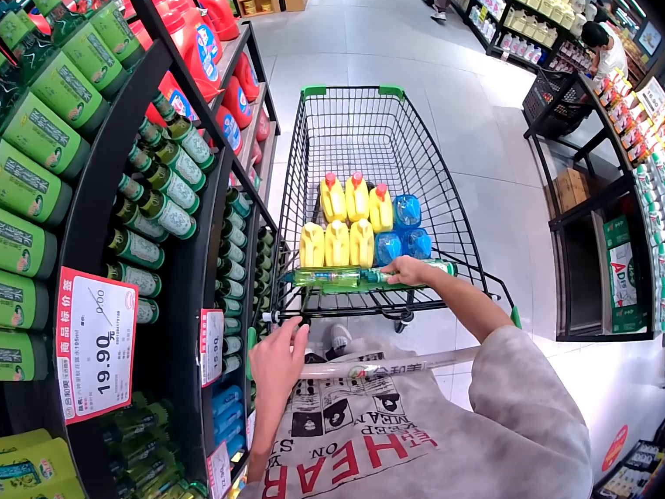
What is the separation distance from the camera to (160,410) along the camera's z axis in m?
0.34

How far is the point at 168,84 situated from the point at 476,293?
28.58 inches

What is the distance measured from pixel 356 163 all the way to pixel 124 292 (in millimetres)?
950

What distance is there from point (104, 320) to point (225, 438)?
49.5 cm

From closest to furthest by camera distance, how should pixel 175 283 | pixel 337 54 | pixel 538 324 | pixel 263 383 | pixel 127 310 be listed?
pixel 127 310 → pixel 263 383 → pixel 175 283 → pixel 538 324 → pixel 337 54

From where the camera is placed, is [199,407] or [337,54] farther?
[337,54]

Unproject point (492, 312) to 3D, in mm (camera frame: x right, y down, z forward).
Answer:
(240, 92, 339)

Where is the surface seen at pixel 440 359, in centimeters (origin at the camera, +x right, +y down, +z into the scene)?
(18.6, 18.6, 40.3)

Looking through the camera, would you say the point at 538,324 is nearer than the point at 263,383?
No

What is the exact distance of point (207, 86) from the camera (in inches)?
22.90

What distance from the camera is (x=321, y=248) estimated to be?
0.80 metres

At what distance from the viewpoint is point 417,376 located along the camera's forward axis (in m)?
0.40

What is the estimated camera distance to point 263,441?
314mm

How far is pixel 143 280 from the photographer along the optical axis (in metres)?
0.37

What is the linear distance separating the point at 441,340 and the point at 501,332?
1143 millimetres

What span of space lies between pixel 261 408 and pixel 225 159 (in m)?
0.47

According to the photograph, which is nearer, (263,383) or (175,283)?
(263,383)

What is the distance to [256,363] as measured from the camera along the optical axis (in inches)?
14.57

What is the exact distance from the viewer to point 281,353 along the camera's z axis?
36.4cm

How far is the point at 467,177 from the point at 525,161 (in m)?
0.77

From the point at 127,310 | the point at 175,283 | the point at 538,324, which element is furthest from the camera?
the point at 538,324

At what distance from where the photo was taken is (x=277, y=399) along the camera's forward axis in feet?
1.13

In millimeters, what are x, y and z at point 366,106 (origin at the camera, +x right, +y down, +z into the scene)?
(135, -531, 894)
